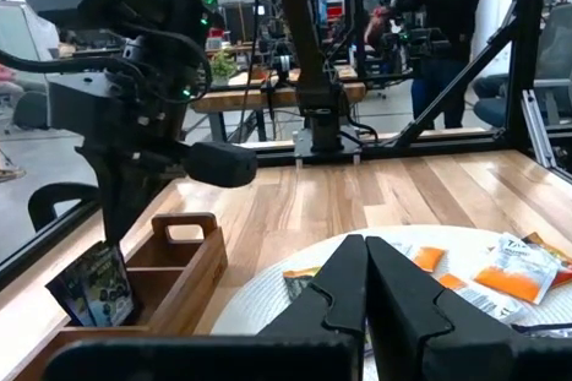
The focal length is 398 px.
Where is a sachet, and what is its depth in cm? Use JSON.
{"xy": [95, 285], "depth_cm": 32.5}
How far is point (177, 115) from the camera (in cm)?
32.3
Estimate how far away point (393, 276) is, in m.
0.081
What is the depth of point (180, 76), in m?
0.318
